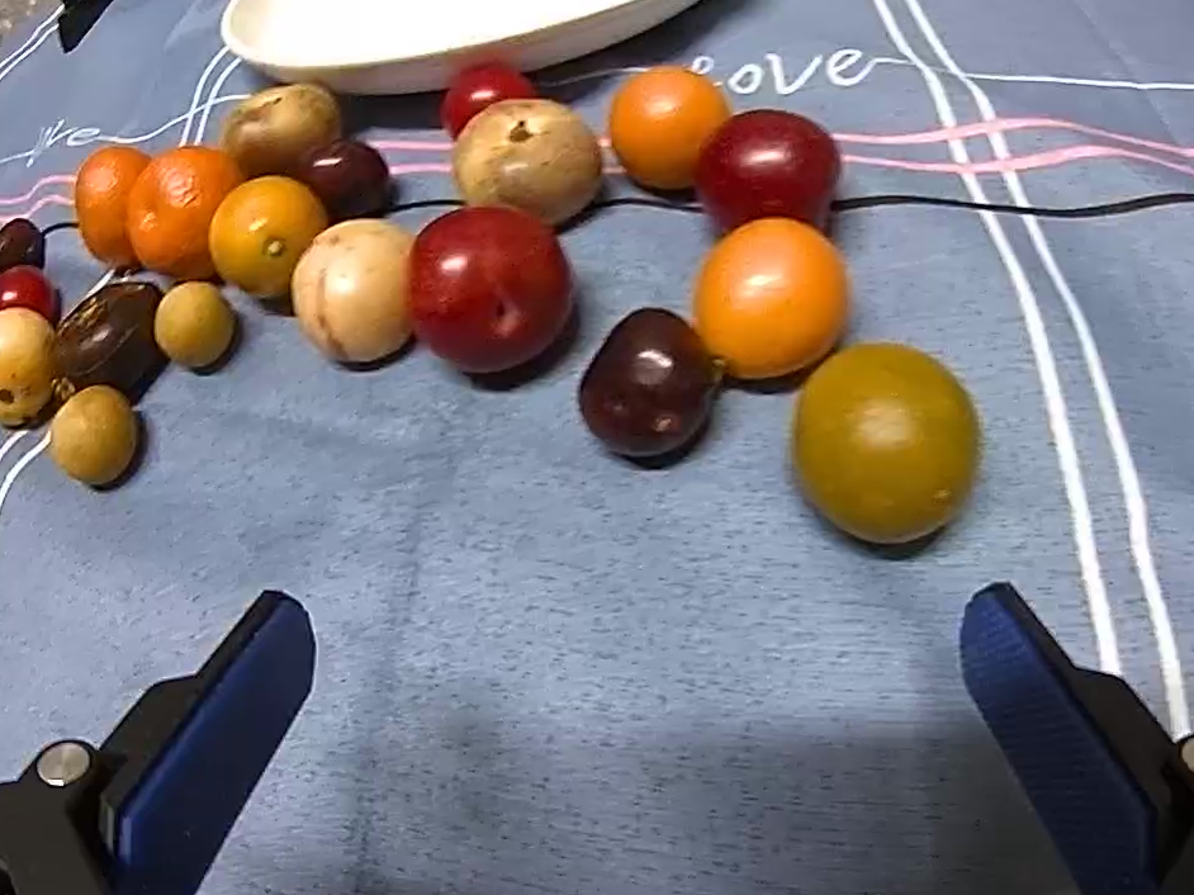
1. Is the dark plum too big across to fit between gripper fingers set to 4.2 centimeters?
no
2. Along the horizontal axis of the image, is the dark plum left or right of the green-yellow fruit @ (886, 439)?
left
